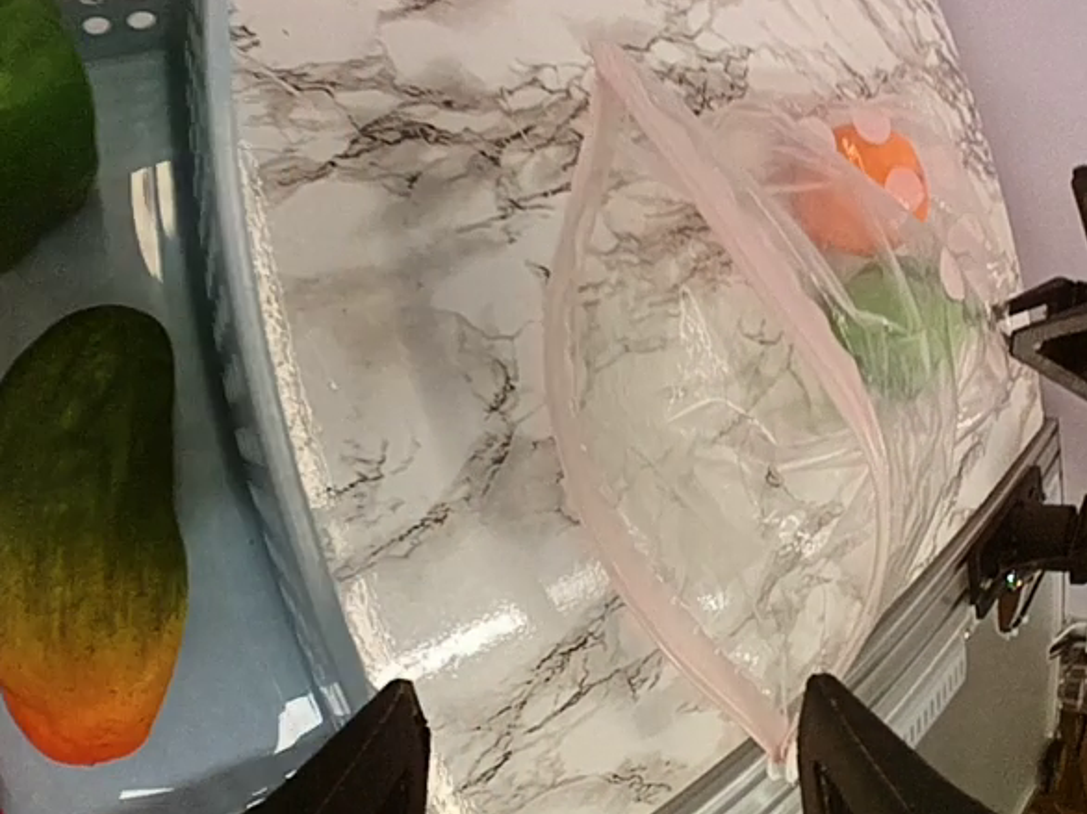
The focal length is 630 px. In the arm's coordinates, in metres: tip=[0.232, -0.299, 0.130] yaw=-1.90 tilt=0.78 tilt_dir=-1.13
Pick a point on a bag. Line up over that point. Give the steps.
Bag: at (761, 345)
Where the gripper would land: (395, 574)
Gap right in the picture: about 0.181 m
Gap up in the picture: about 0.089 m
Picture right, in the arm's axes = (cos(yaw), sin(yaw)) = (cos(-1.90), sin(-1.90)) = (-0.323, -0.946)
Picture up, in the arm's axes = (-sin(yaw), cos(yaw)) = (0.946, -0.323)
Move = gap right * picture right + gap up * picture up = 0.181 * (-0.323, -0.946) + 0.089 * (0.946, -0.323) = (0.026, -0.200) m
Goal = tip + move = (0.232, -0.299) + (0.026, -0.200) = (0.258, -0.499) m
Length of the move = sqrt(0.026^2 + (-0.200)^2) = 0.202 m
Already lined up (within 0.02 m)? 0.202 >= 0.02, so no
